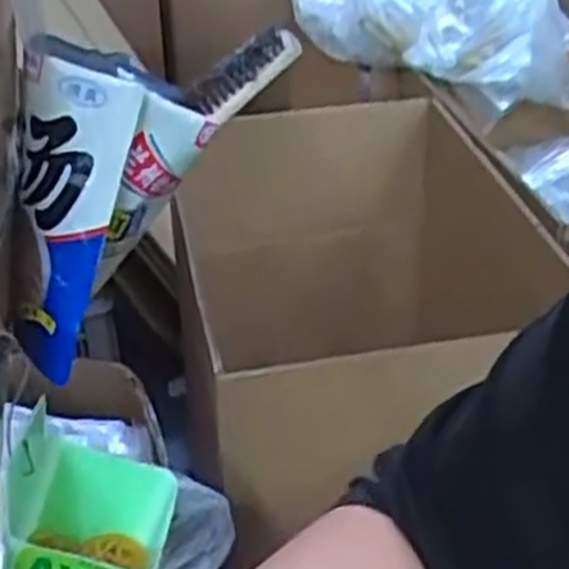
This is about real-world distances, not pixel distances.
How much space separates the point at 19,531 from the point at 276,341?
0.79 m

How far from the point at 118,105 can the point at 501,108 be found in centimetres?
108.9

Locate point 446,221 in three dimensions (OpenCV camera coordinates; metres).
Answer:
(0.236, -0.091, 1.431)

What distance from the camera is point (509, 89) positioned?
1434mm

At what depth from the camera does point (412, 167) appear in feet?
4.34

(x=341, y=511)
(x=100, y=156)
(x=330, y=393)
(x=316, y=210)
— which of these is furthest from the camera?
(x=316, y=210)

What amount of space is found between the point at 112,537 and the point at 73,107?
0.27 m

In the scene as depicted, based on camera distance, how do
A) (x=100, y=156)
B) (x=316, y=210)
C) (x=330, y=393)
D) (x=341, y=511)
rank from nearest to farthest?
(x=341, y=511), (x=100, y=156), (x=330, y=393), (x=316, y=210)

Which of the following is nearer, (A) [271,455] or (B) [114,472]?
(B) [114,472]

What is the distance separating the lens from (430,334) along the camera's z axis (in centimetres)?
153.9

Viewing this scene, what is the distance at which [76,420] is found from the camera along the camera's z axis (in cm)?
96.0

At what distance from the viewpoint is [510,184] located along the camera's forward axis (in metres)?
1.34

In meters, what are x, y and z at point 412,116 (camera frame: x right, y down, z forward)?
(0.172, -0.225, 1.321)

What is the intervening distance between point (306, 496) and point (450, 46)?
753 millimetres

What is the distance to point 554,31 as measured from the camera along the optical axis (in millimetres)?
1421

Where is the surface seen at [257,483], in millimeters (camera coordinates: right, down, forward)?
(-24, 178, 865)

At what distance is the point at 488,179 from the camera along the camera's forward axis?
1419 millimetres

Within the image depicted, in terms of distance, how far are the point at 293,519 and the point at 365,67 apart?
80.3 centimetres

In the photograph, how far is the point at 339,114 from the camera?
51.55 inches

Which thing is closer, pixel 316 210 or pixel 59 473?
pixel 59 473

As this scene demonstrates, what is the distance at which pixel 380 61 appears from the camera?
1.41 m

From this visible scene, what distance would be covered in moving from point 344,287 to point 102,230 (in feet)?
2.96

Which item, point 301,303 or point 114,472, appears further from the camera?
point 301,303
